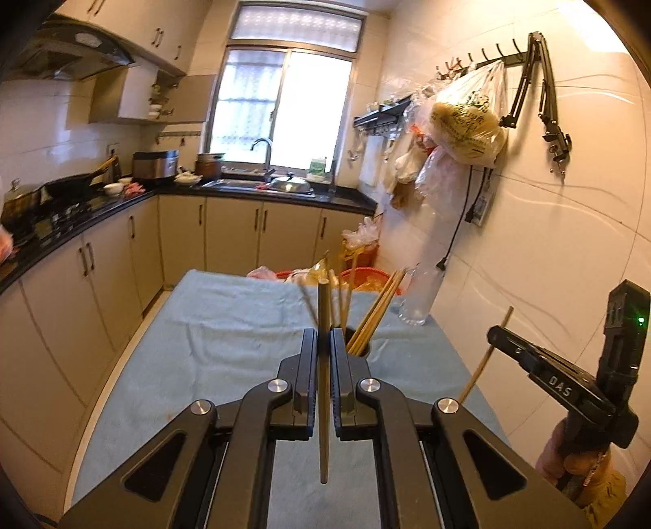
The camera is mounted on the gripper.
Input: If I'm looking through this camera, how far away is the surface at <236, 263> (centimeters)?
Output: 159.2 cm
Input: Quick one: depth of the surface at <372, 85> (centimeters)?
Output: 160.7 cm
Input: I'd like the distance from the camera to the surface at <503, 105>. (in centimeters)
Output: 43.4 cm
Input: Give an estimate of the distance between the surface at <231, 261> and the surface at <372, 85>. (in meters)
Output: 1.763 m
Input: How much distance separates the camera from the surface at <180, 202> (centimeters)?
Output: 134.6 cm
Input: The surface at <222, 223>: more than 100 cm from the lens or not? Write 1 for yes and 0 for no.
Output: 1
